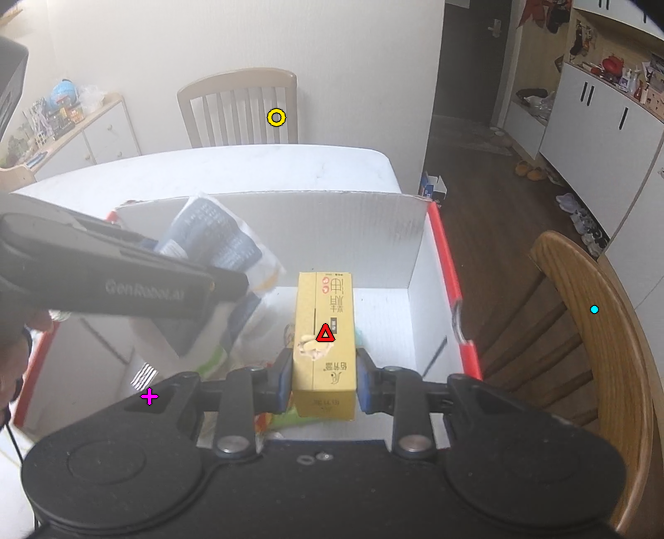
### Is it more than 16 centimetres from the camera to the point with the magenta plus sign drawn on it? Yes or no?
No.

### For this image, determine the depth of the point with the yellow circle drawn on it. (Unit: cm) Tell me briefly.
Around 88 centimetres.

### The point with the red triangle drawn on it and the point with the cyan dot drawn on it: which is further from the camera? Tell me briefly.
The point with the cyan dot drawn on it, by depth.

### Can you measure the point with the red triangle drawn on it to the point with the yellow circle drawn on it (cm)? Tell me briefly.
About 96 centimetres, straight-line.

